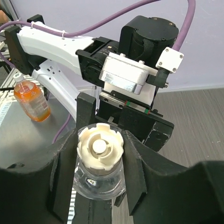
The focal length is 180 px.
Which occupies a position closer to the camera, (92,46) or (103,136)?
(103,136)

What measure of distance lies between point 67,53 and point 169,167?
0.30 metres

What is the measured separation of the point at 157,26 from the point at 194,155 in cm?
44.7

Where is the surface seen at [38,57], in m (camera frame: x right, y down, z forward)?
(-0.182, -0.135, 0.437)

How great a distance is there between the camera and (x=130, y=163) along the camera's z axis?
10.5 centimetres

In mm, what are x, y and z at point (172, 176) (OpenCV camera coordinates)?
(14, 15, 44)

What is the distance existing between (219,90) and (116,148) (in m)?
0.74

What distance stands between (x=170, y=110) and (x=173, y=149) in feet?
0.54

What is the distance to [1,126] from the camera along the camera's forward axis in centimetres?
72.2

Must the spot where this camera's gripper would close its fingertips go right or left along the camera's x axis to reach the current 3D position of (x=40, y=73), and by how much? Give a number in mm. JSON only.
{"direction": "left", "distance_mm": 168}

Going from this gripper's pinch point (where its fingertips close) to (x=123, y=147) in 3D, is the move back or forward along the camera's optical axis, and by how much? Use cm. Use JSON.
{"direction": "back", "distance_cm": 1.9}

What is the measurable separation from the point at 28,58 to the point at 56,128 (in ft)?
1.07

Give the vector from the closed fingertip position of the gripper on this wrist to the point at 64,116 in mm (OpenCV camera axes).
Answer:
(-180, 0, 573)

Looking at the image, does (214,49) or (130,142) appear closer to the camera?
(130,142)

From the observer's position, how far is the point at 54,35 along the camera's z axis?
1.168 ft

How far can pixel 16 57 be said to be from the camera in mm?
421

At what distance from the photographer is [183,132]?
618 millimetres

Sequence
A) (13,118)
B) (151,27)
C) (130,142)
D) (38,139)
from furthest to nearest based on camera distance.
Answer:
(13,118)
(38,139)
(151,27)
(130,142)

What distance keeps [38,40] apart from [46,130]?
401mm

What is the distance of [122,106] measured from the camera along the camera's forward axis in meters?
0.23

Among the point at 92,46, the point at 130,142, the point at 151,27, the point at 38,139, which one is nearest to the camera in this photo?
the point at 130,142

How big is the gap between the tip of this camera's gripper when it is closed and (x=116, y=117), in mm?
103

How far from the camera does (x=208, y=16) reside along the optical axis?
2.000 feet

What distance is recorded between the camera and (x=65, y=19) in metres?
0.62

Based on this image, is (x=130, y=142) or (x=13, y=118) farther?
(x=13, y=118)

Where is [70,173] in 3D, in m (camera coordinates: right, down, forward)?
(-0.027, 0.041, 0.120)

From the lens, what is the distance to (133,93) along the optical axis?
213 mm
